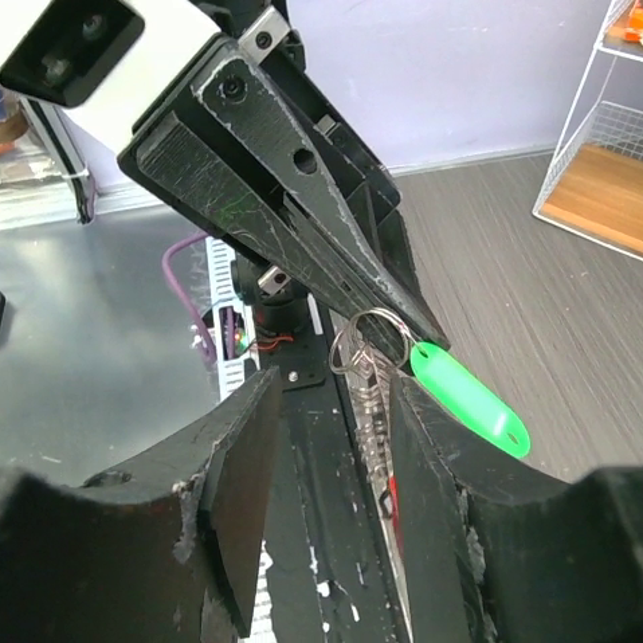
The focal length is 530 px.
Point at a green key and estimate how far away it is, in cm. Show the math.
Pixel: (439, 372)
Endpoints: (413, 349), (527, 452)
Size in the image = sqrt((527 - 413)**2 + (452 - 349)**2) = 154 px
True size ~ 4.9 cm
Distance = focal length * true size / size in the image = 530 * 4.9 / 154 = 16.9 cm
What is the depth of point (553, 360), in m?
0.60
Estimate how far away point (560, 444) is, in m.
0.54
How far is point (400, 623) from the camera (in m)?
0.45
